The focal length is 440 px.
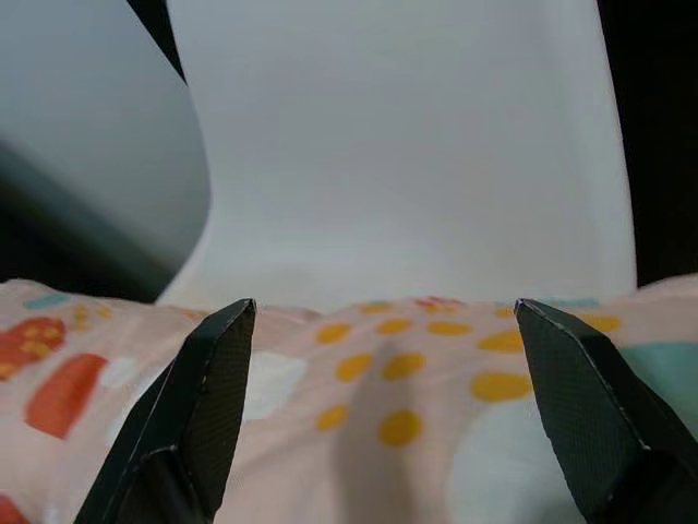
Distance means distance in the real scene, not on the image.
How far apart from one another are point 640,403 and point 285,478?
9.7cm

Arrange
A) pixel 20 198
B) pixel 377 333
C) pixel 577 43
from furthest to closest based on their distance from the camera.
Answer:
pixel 20 198, pixel 577 43, pixel 377 333

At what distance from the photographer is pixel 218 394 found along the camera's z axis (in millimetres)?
83

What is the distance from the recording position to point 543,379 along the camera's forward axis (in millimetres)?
102

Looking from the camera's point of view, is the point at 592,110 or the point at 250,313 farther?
the point at 592,110

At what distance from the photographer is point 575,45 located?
255 millimetres

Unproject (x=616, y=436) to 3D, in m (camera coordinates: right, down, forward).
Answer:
(0.044, 0.029, 0.072)

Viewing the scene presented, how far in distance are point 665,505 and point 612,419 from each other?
1.3 cm

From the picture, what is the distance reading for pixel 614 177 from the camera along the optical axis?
28.4cm

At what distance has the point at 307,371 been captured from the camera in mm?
171

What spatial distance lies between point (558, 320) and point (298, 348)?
4.56 inches

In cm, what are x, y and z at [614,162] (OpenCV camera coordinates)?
(16.9, -6.0, 27.9)

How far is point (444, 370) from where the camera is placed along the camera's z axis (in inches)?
5.79

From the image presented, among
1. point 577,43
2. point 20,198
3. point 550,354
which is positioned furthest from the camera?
point 20,198

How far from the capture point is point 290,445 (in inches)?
5.47

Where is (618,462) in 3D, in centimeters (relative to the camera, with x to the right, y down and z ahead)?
(4.4, 3.4, 7.2)

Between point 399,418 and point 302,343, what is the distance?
2.62 inches

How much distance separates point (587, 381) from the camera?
0.081 metres

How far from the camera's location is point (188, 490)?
0.236 ft

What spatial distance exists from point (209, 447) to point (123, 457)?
0.016 meters

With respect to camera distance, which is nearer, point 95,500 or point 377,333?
point 95,500

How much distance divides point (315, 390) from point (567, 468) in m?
0.089

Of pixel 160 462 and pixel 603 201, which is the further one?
pixel 603 201
